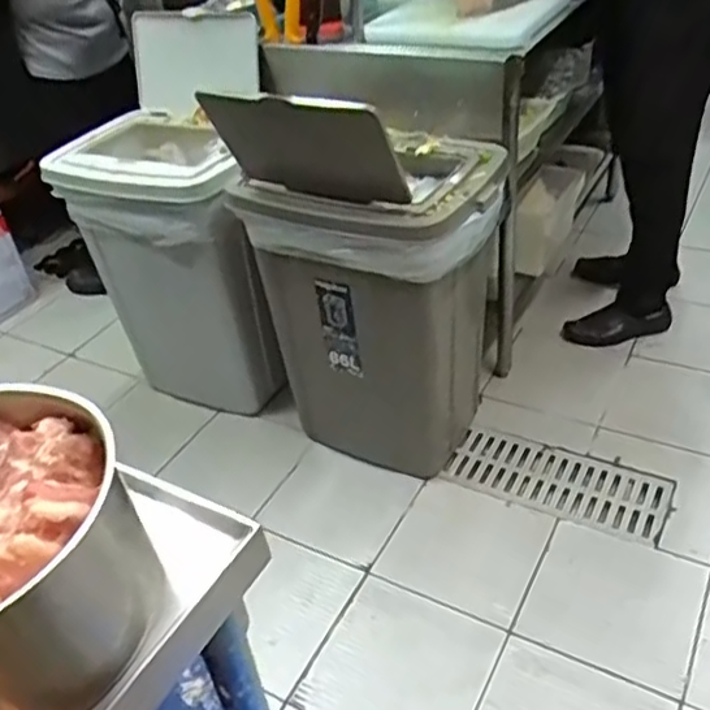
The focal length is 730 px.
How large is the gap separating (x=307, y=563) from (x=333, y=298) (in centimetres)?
54.3

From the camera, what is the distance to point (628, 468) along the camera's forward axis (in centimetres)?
164.5

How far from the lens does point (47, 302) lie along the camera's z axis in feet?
7.62

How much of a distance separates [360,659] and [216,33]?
1.35 metres

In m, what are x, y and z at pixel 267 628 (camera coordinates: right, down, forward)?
(-0.168, 0.522, 1.402)

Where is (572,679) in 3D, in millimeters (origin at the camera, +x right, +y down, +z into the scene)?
(380, 566, 1282)

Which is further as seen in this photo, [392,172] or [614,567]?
[614,567]

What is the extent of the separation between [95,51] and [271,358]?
1.17m

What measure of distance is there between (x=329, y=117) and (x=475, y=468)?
3.024 ft

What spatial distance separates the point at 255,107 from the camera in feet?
4.00

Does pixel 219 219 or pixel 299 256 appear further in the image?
pixel 219 219

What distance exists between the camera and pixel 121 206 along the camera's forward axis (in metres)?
1.62

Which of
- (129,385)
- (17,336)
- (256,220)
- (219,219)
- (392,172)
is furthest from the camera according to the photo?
(17,336)

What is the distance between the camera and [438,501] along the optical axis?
1.65 metres

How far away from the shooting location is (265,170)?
136.1 cm

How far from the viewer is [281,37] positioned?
5.160ft

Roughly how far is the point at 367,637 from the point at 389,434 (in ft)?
1.46

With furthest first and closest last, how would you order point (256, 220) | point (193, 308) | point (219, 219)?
point (193, 308) > point (219, 219) > point (256, 220)

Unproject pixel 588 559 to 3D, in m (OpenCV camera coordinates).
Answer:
(0.469, 0.412, 1.477)

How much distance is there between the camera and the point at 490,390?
1.91 m

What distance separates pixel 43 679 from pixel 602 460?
1444 mm

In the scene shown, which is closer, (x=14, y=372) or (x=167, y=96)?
(x=167, y=96)

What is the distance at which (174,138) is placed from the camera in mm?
1827
